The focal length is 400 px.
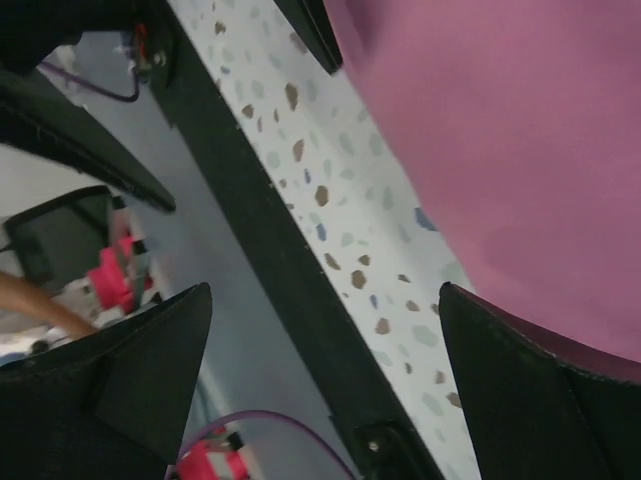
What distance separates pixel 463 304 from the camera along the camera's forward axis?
12.6cm

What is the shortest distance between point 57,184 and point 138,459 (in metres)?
2.29

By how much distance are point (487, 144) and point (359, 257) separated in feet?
0.44

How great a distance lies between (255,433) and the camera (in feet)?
2.08

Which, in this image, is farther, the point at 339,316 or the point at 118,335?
the point at 339,316

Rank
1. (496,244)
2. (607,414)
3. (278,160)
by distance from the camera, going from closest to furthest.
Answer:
(607,414), (496,244), (278,160)

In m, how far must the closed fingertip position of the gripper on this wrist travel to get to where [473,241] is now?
0.10

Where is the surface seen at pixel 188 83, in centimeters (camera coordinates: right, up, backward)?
(-14.7, 17.1, -41.1)

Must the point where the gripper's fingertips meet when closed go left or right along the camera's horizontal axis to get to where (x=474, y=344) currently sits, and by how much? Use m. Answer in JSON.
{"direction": "right", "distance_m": 0.044}

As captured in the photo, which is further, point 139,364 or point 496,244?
point 496,244

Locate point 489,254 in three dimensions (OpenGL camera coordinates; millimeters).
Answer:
(85, -4, -208)

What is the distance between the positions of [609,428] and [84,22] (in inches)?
19.72

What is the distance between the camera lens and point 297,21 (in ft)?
0.49

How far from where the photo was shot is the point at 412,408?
1.011ft

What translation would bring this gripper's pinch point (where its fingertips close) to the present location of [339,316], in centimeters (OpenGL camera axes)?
(1.0, -4.3, -19.1)

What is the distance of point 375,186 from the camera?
0.847 feet

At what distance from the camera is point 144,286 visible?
1.00 metres

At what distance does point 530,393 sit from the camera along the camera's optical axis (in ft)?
0.28

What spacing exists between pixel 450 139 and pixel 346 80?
0.08 m

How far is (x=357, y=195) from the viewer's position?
27.5 centimetres

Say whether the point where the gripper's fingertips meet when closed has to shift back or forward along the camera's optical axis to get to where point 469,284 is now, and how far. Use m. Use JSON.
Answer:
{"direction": "forward", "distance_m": 0.078}

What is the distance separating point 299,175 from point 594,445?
0.914 ft

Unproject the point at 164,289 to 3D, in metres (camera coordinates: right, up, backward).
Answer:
(-0.333, -0.088, -0.799)

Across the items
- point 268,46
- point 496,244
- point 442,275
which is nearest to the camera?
point 496,244

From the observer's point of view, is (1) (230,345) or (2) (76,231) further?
(2) (76,231)

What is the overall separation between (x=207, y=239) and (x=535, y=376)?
48.0cm

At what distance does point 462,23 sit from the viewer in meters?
0.18
